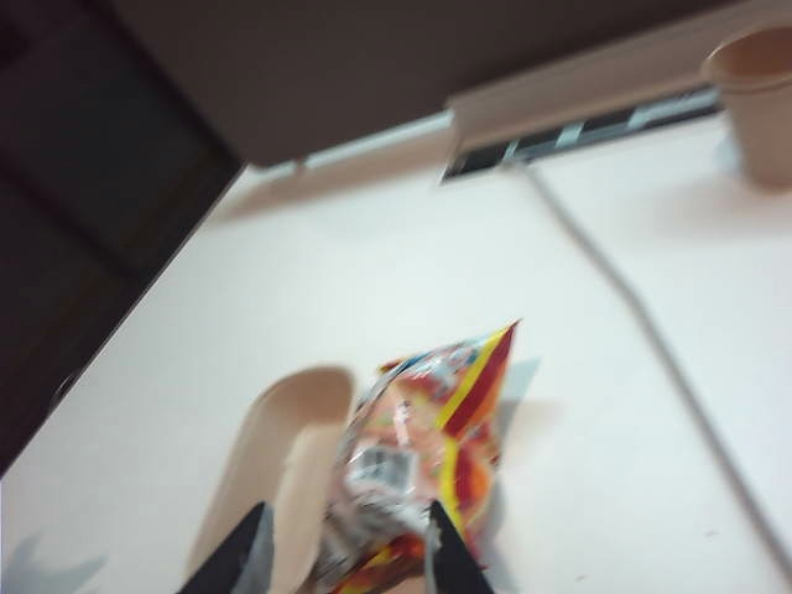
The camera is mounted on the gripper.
**Question:** left/right distance from the fingertips to the cup
Answer in a sentence.
**Answer:** The lateral offset of the cup from the gripper fingertips is 9.6 inches right.

**Question:** In the direction the gripper is pointing, how far off is the cup? Answer in a sentence.
**Answer:** Moving straight along its axis, the tool tip reaches the level of the cup after 14.4 inches.

**Question:** Which way, up or down in its own camera frame, should the end effector shift to point directly at the cup? Answer in a sentence.
**Answer:** Per the wrist feed, pointing the jaws at the cup needs a move up.

